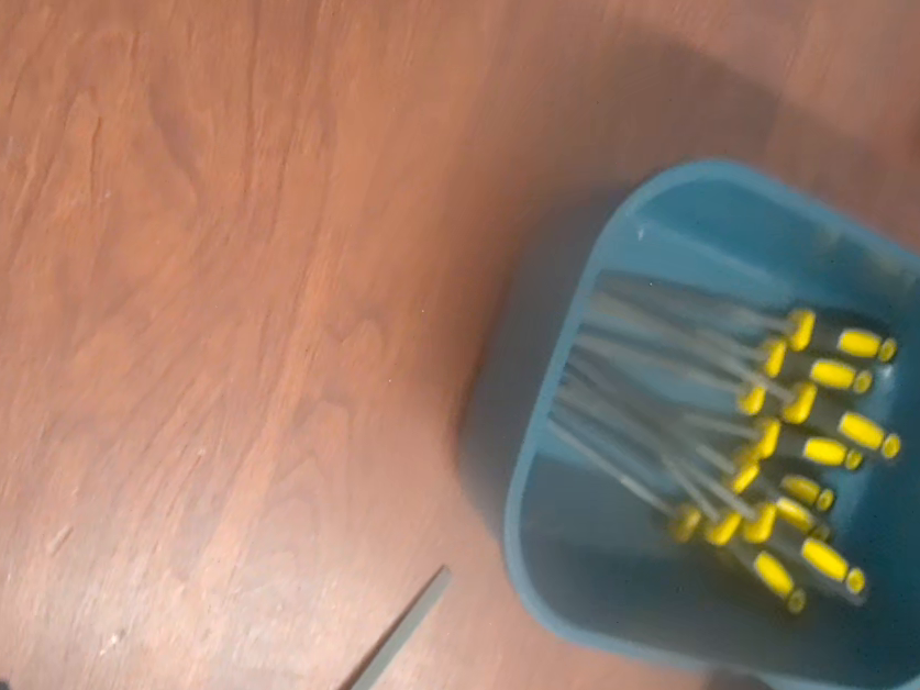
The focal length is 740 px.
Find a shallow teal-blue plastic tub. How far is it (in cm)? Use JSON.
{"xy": [720, 229], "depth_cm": 31.7}
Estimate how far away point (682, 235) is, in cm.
32.3
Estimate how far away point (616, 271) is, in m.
0.32
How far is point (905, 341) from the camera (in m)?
0.36
